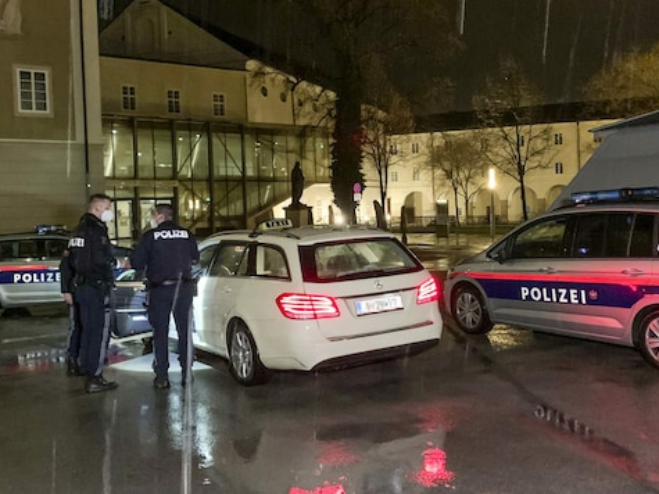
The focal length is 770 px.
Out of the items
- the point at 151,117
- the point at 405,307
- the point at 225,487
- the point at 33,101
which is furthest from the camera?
the point at 151,117

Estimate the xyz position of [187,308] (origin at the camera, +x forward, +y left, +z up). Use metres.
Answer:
(7.52, 1.36, -0.60)

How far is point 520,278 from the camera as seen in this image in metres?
8.67

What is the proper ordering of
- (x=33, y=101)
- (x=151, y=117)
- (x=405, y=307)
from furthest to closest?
(x=151, y=117), (x=33, y=101), (x=405, y=307)

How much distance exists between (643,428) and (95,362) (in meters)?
5.00

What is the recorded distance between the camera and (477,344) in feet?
30.2

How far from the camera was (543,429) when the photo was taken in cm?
572

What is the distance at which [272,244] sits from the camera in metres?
7.42

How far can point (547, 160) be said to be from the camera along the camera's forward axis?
57.7m

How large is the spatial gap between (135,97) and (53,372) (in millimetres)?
34014

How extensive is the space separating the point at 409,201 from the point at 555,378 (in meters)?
60.3

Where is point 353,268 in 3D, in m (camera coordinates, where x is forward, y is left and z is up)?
(7.24, -0.22, -0.20)

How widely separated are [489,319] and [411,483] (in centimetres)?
488

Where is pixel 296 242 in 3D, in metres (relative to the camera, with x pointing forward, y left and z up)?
(7.21, 0.31, 0.05)

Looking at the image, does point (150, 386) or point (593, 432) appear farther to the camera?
point (150, 386)

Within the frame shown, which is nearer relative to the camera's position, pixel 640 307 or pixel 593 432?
pixel 593 432

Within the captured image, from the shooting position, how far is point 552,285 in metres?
8.20

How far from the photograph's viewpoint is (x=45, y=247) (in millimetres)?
13388

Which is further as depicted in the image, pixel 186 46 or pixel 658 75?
pixel 186 46

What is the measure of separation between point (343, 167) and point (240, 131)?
59.7ft

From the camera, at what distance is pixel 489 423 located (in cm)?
592

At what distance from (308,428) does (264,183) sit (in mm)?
36754

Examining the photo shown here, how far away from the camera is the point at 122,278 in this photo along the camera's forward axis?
9988 millimetres
